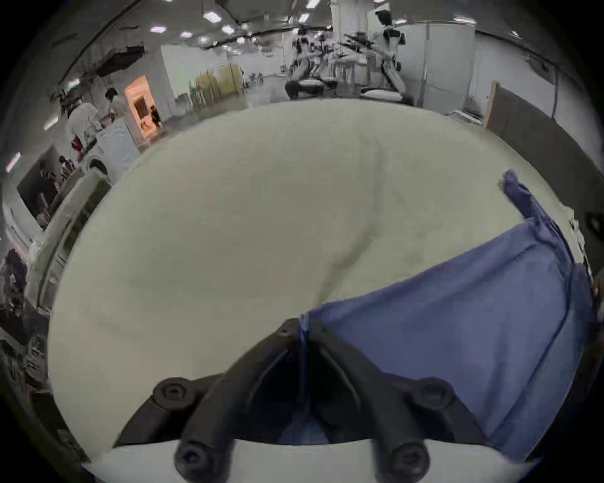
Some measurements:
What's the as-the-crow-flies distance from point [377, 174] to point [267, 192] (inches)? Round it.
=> 6 inches
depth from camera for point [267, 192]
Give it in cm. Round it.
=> 22 centimeters
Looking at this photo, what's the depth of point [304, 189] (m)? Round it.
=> 0.21 meters
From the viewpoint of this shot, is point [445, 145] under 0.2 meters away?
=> no
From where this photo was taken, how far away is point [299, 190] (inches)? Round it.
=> 8 inches
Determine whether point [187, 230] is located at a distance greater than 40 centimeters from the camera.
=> no
